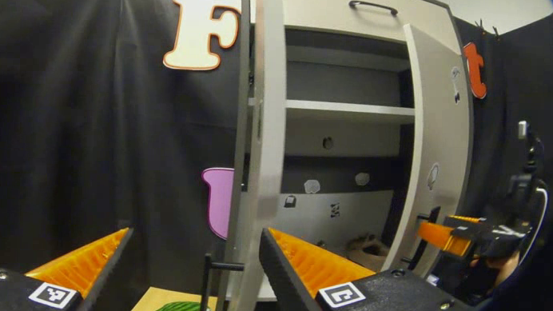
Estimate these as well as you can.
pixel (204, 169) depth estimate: 27.7 in
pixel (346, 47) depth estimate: 20.3 in
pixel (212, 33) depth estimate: 25.7 in
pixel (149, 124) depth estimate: 26.7 in
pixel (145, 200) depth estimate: 27.9 in
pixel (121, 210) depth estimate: 25.6 in
